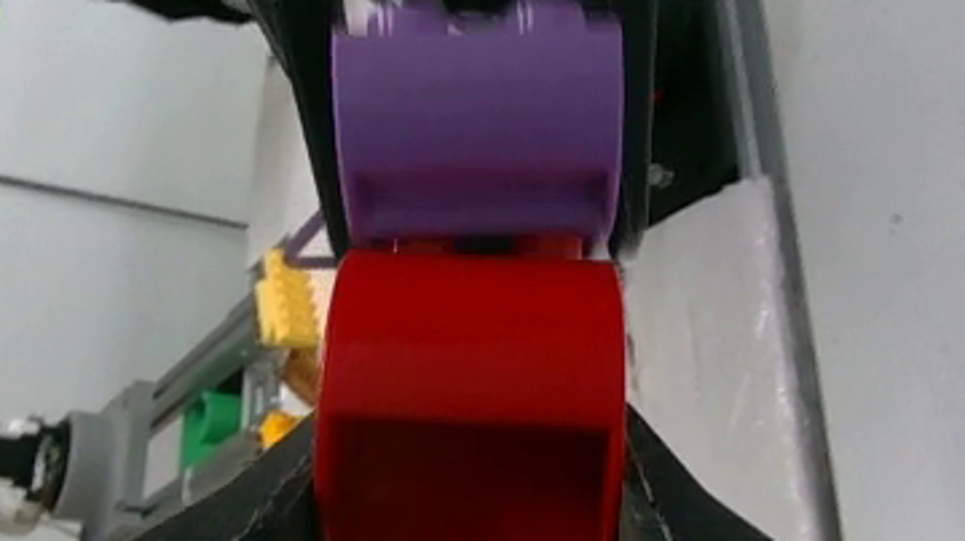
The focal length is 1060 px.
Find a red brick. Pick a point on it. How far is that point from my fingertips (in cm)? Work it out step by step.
Where the fingertips would meet: at (479, 417), depth ≈ 14.9 cm
Red brick: at (470, 416), depth ≈ 10.7 cm
Forward = object depth − fingertip depth = 10.7 − 14.9 = -4.2 cm
Right of the fingertips ≈ 0.1 cm
Down from the fingertips ≈ -0.5 cm
Total distance = √(forward² + right² + down²) = √((-4.2)² + 0.1² + (-0.5)²) = 4.2 cm
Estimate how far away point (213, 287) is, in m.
2.469
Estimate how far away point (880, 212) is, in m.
0.402
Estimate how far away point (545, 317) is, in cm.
11.1
